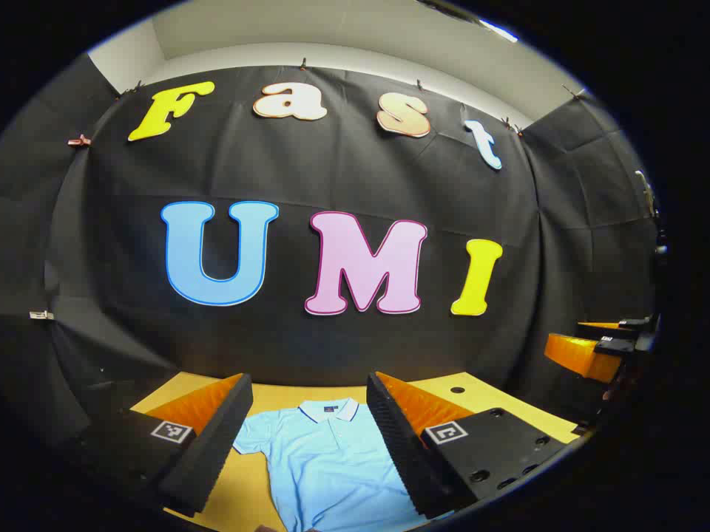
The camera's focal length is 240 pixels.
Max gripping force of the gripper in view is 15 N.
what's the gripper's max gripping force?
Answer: The gripper's max gripping force is 15 N.
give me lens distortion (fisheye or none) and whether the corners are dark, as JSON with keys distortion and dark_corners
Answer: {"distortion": "fisheye", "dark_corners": true}
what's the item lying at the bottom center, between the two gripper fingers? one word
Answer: Shirt
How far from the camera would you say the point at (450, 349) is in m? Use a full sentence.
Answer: By my estimate, the point at (450, 349) is 0.770 meters from the camera.
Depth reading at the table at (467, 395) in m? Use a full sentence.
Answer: In camera coordinates, the table at (467, 395) has a depth of 0.636 meters.
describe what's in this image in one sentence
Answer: A fisheye view from a gripper with black and orange fingers over a light blue polo shirt on a yellowish tabletop, with colorful cutout letters reading "Fast UMI" on a black cloth backdrop.
